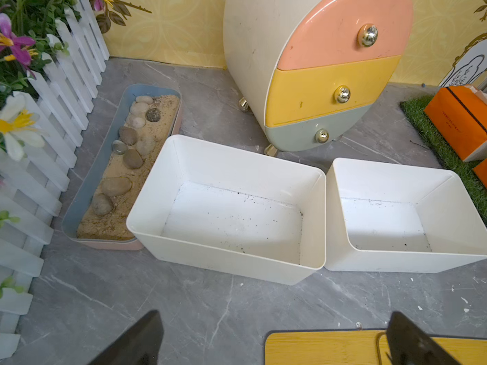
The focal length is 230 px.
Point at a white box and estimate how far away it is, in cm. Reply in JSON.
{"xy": [403, 219], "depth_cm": 41.5}
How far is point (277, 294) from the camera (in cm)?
31.1
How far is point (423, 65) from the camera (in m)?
0.662
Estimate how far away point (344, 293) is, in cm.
32.9
